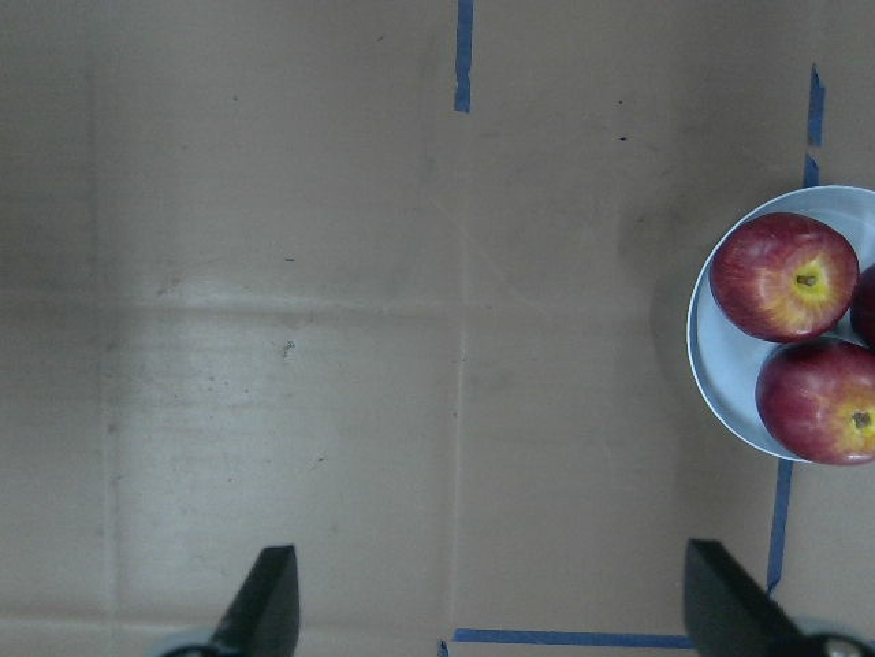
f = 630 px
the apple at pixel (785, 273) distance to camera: 359 millimeters
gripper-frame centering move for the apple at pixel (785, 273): right by 183 millimeters and up by 71 millimeters
